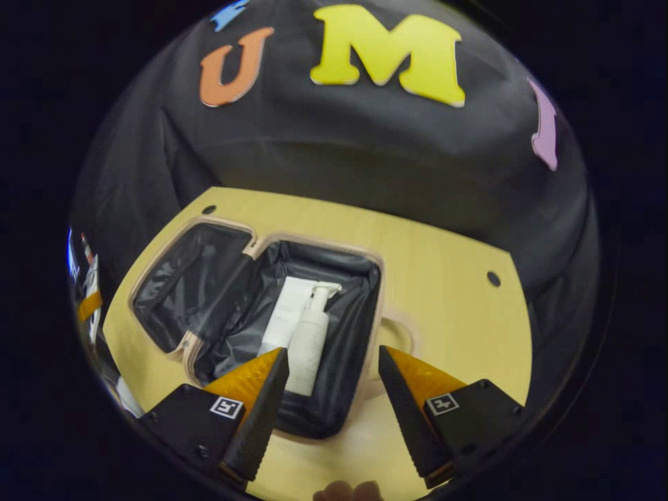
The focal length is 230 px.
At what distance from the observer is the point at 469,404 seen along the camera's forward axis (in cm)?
5.8

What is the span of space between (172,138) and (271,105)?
297 millimetres

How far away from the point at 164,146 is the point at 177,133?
63 millimetres

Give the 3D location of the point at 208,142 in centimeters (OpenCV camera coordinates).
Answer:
(-33.7, -34.6, 49.4)

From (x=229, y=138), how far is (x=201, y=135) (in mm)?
86

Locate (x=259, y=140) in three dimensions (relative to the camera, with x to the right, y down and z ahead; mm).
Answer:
(-195, -341, 527)

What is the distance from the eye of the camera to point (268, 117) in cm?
48.0

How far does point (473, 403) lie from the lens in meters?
0.06

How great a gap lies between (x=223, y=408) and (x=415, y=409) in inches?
3.16

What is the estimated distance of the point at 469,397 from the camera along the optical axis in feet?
0.21

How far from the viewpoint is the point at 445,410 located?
0.192 ft

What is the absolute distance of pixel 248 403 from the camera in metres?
0.07

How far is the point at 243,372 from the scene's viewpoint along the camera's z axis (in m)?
0.10

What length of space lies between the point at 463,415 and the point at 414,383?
4.0cm

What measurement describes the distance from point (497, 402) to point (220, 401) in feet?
0.38

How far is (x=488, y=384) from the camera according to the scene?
6.9 centimetres

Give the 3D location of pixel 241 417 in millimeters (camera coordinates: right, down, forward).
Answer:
(-37, 73, 60)

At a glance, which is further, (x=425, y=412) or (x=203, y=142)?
(x=203, y=142)

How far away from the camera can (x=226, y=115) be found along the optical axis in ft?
1.46
